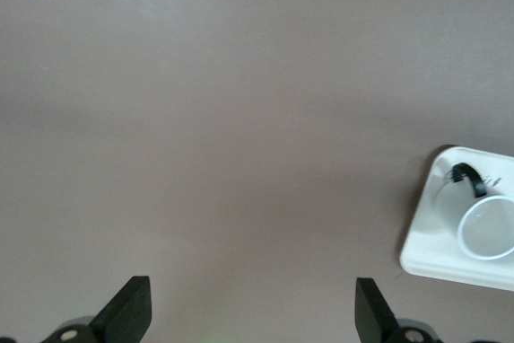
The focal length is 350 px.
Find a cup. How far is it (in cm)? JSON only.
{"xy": [490, 223], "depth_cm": 50.9}
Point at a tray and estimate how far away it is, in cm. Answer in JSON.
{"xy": [431, 254], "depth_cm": 56.2}
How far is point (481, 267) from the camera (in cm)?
57.2
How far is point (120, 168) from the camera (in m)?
0.515
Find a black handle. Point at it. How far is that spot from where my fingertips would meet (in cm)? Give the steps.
Where the fingertips would meet: at (252, 296), depth ≈ 16.4 cm
Black handle: at (460, 170), depth ≈ 47.7 cm
Ahead = object depth - fingertip depth = 47.7 - 16.4 = 31.3 cm
Right of the fingertips ≈ 26.7 cm
Down from the fingertips ≈ -5.4 cm
Distance = √(ahead² + right² + down²) = √(31.3² + 26.7² + (-5.4)²) = 41.5 cm
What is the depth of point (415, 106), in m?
0.493
